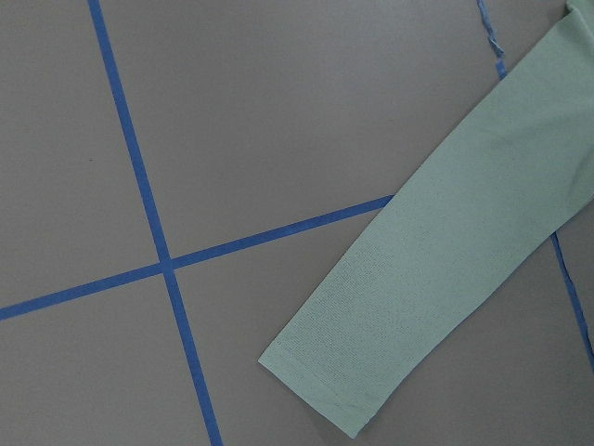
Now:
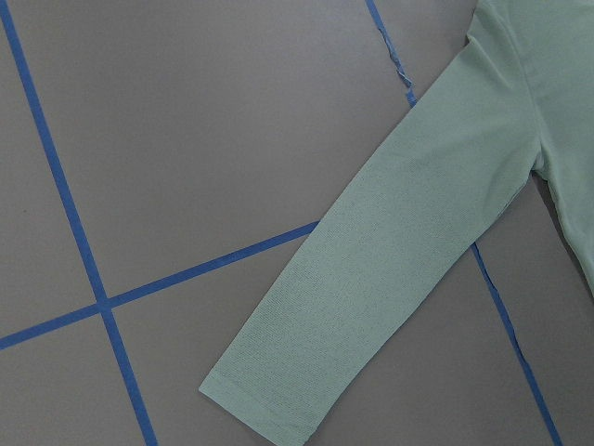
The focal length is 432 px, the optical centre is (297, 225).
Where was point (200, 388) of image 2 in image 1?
[259, 360]
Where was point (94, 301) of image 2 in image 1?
[157, 260]
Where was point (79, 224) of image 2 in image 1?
[145, 178]
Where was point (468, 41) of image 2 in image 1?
[568, 10]
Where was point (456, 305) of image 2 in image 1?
[529, 296]
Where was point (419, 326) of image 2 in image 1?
[490, 315]
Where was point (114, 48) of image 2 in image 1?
out of view
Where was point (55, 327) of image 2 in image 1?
[116, 284]
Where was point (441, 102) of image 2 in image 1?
[532, 76]
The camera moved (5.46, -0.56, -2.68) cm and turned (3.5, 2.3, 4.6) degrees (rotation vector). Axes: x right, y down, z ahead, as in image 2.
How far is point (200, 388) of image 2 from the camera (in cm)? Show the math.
Match in image 1: (259, 360)
Lens distortion: small
Corrected for the turn = (259, 360) rotated by (-3.5, -2.3, -4.6) degrees = (253, 394)
Disparity in x = 253 - 200 = 53 px
Pixels from centre = 253 - 297 = -44 px
Depth = (focal length · move right - pixels from centre · move ahead) / disparity = (432 · 5.46 - (-44) · (-2.68)) / 53 = (2358.72 - 117.92) / 53 = 2240.8 / 53 = 42.3 cm
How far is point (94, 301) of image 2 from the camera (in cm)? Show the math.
Match in image 1: (157, 260)
Lens distortion: small
Corrected for the turn = (157, 260) rotated by (-3.5, -2.3, -4.6) degrees = (141, 299)
Disparity in x = 141 - 94 = 47 px
Pixels from centre = 141 - 297 = -156 px
Depth = (focal length · move right - pixels from centre · move ahead) / disparity = (432 · 5.46 - (-156) · (-2.68)) / 47 = (2358.72 - 418.08) / 47 = 1940.64 / 47 = 41.3 cm
